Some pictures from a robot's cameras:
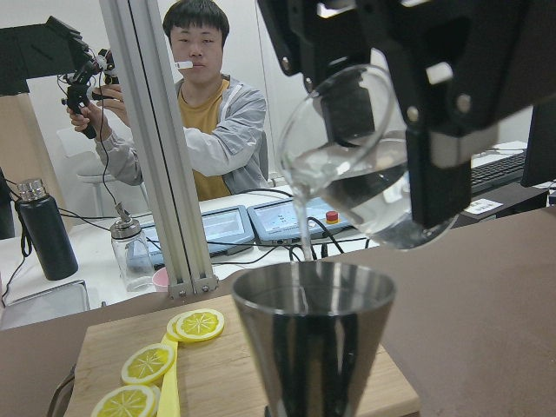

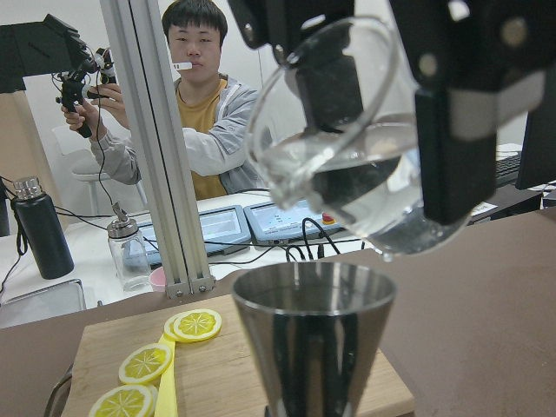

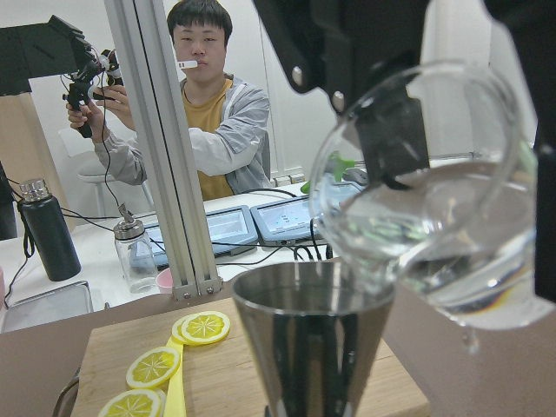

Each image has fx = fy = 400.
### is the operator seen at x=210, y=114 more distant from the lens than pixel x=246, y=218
yes

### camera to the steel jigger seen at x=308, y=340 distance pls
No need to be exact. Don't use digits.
four inches

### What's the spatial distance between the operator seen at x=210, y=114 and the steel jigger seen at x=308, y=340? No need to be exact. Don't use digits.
fifty-two inches

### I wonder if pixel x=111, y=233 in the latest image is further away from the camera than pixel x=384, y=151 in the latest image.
yes

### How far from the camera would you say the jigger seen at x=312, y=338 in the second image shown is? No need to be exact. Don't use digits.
five inches

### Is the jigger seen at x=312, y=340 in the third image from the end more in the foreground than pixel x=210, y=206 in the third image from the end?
yes

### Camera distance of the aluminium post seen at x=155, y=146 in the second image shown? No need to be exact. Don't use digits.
twenty inches

